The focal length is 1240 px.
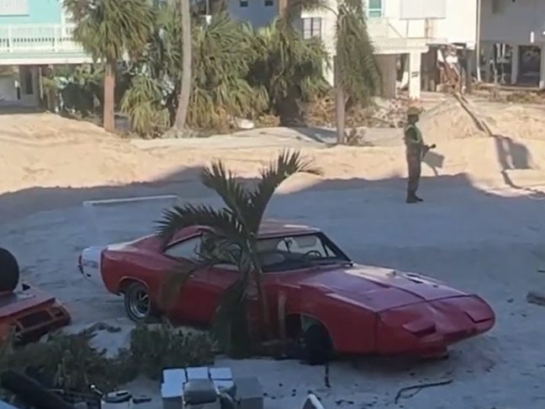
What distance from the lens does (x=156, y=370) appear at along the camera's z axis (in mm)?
9425

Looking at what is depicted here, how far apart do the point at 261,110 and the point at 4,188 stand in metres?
16.9

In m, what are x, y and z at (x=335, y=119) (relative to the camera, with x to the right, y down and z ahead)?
(1.84, -2.43, 36.02)

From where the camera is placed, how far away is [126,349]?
10049 millimetres

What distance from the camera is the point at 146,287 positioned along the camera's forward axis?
38.8 ft

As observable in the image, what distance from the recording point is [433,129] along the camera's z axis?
28.5 metres

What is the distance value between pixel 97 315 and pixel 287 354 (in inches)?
120

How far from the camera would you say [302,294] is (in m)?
10.1

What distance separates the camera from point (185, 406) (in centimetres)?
666

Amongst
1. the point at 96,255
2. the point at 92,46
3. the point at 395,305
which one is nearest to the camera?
the point at 395,305

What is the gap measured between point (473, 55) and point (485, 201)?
4061 cm

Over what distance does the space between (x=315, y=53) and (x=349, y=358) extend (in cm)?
2901

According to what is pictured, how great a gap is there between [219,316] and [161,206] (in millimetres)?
8823

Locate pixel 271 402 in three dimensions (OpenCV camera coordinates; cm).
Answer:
(-1, 144, 893)

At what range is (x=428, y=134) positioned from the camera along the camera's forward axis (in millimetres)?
28411

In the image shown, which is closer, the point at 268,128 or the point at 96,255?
the point at 96,255

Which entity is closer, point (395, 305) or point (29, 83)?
point (395, 305)

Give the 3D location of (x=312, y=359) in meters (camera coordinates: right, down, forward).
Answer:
(0.32, 1.26, 9.98)

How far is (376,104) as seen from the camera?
39.4 meters

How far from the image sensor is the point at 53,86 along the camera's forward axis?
131 feet

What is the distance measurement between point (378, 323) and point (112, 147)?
16608 mm

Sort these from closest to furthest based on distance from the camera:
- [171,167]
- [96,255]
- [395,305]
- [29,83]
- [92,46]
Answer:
[395,305], [96,255], [171,167], [92,46], [29,83]
